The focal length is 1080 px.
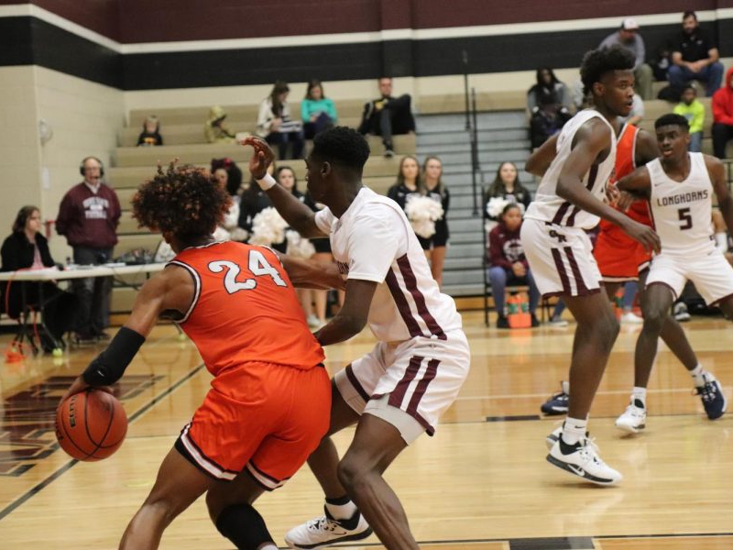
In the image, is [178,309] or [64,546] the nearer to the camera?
[178,309]

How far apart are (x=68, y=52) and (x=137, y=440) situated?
818cm

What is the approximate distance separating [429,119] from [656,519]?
38.2ft

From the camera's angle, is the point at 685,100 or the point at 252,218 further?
the point at 685,100

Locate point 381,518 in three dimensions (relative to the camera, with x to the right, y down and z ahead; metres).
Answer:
(0.04, 0.72, 3.22)

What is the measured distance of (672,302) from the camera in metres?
5.91

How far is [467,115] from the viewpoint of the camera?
14526 millimetres

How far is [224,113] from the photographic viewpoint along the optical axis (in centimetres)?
1490

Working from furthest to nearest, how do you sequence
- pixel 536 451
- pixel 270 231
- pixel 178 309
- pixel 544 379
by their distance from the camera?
1. pixel 270 231
2. pixel 544 379
3. pixel 536 451
4. pixel 178 309

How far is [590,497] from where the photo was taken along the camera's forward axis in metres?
4.59

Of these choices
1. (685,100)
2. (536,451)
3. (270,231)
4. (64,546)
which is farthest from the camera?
(685,100)

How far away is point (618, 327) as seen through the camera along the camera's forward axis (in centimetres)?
486

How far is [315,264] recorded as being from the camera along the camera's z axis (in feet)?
11.8

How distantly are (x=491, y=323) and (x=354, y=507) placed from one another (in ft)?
24.3

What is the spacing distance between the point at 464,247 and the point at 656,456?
8142 mm

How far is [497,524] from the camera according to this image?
167 inches

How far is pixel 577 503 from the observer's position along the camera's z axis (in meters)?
4.49

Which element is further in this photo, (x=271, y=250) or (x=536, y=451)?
(x=536, y=451)

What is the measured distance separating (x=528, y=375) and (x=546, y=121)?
21.7 ft

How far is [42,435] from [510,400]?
9.43 ft

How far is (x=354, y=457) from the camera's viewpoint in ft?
10.8

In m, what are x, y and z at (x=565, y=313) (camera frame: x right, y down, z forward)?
(2.14, 0.42, 11.66)

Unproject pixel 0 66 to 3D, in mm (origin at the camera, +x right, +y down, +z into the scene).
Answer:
(-3965, -2258, 11689)
